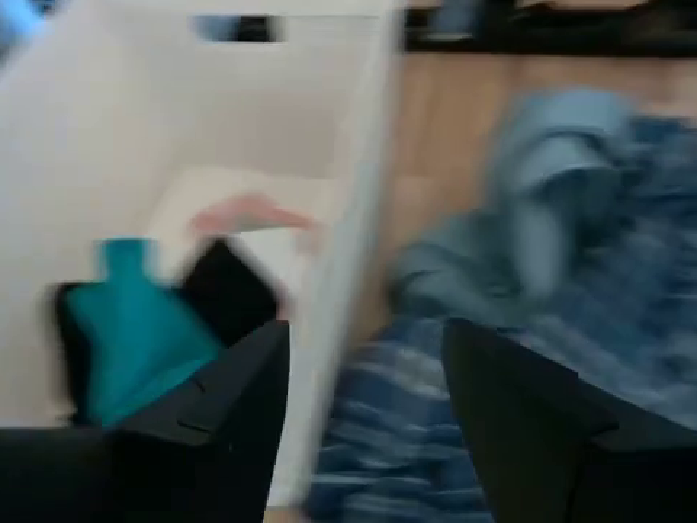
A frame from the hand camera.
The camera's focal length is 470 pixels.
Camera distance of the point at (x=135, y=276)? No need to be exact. 33 centimeters
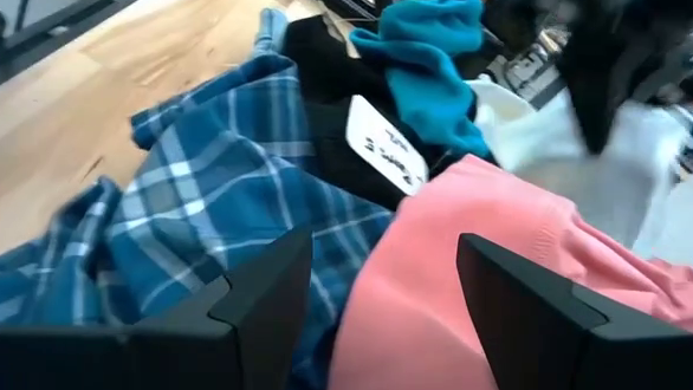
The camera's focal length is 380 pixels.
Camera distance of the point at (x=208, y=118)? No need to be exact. 14 centimeters
